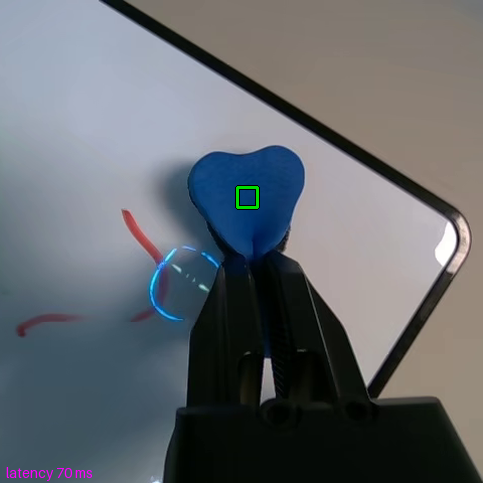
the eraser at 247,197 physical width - 3.5 cm
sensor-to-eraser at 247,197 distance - 13.4 cm
